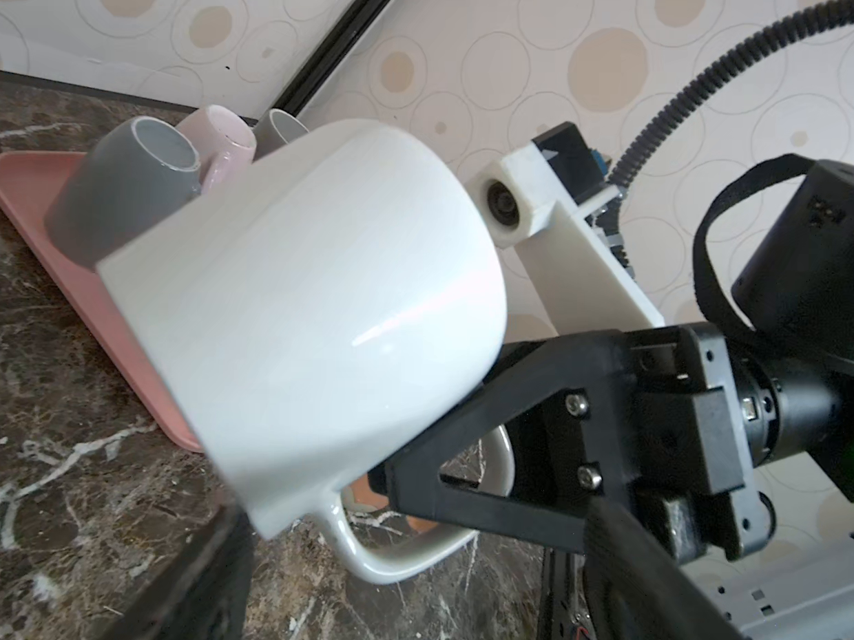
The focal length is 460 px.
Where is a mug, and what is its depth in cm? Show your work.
Location: (310, 301)
Endpoints: (203, 450), (499, 266)
Apparent span = sqrt((499 - 203)^2 + (450 - 266)^2) = 349 px
Actual span: about 8.2 cm
Depth = focal length * actual span / apparent span = 460 * 8.2 / 349 = 10.8 cm
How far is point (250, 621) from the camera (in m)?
0.29
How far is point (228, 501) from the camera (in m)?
0.33
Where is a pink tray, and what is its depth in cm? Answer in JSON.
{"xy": [25, 174], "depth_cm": 36.1}
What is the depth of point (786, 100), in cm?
58.5
